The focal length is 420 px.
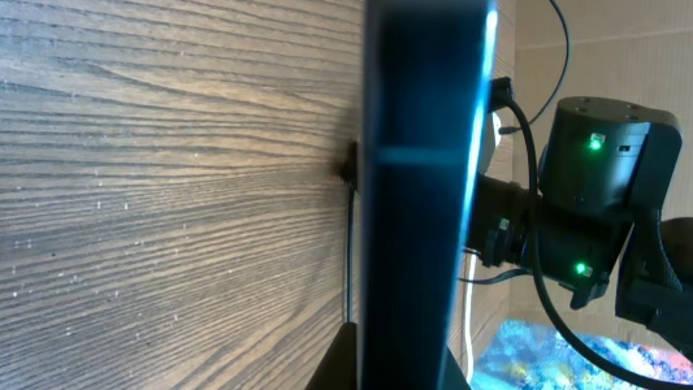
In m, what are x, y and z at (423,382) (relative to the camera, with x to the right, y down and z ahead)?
(0.010, 0.025, 0.056)

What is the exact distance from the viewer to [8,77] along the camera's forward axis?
0.576 ft

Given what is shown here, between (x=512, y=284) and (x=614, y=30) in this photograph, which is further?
(x=512, y=284)

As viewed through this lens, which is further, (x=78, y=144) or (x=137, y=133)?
(x=137, y=133)

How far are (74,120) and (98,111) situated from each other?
0.01 meters

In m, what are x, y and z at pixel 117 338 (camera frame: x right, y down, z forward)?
(-0.114, 0.072, 0.217)

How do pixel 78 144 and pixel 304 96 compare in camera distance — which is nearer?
pixel 78 144

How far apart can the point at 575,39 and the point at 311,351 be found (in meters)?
0.81

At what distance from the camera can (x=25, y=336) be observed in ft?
0.61

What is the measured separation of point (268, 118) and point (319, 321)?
0.565ft

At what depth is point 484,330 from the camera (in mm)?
787

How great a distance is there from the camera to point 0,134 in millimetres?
175

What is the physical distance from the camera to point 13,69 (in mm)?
176

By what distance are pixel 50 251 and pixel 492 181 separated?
0.855 ft

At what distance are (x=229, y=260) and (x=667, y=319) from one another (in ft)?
0.85

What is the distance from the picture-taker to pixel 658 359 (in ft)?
2.65

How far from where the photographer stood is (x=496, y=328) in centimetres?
86.4

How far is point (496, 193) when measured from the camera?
29.1cm

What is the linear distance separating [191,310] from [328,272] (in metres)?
0.13

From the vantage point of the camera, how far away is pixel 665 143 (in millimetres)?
219

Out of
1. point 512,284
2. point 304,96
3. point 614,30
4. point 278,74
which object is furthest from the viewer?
point 512,284

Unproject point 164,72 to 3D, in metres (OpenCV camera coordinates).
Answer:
(-0.097, -0.065, 0.230)

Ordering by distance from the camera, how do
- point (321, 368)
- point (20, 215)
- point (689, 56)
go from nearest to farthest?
1. point (321, 368)
2. point (20, 215)
3. point (689, 56)
